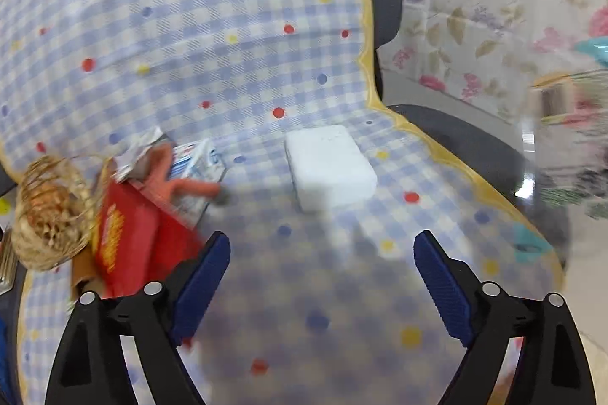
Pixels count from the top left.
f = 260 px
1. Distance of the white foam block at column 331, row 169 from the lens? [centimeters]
23.2 cm
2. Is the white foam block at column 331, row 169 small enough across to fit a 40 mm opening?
No
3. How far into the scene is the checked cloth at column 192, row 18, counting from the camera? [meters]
0.233 m
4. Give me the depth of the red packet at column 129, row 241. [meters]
0.125 m
